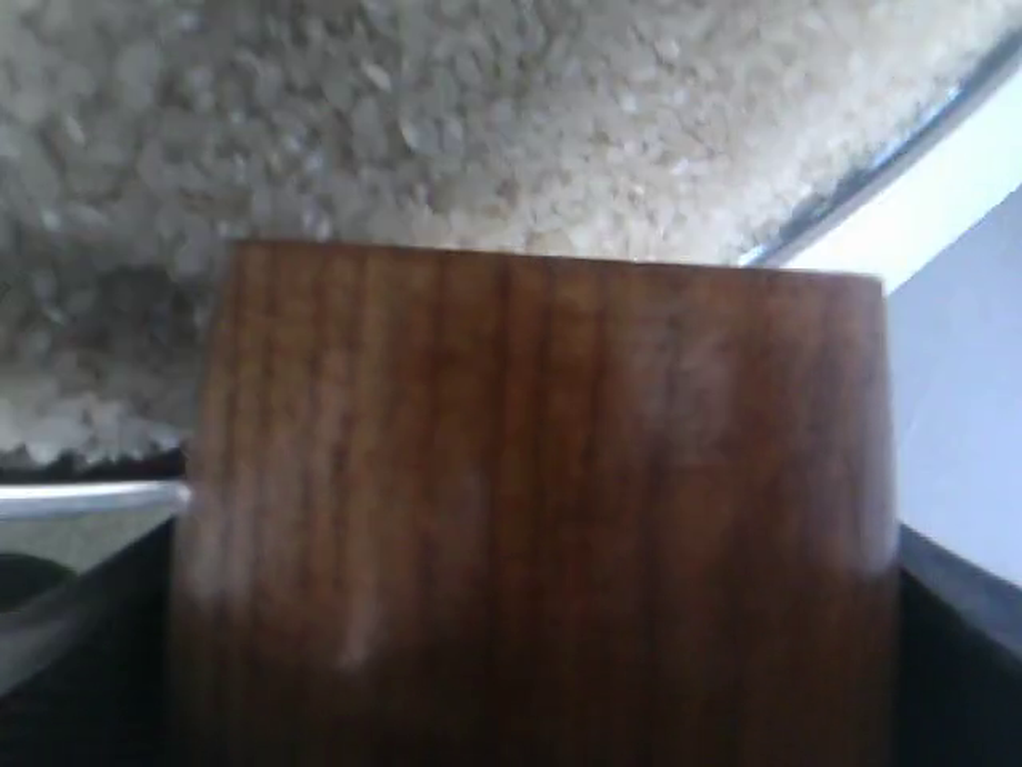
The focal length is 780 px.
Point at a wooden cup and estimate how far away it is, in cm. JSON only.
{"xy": [537, 512], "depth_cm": 6.9}
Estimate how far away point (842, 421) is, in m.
0.08
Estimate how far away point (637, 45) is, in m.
0.12
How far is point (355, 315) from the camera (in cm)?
7.1
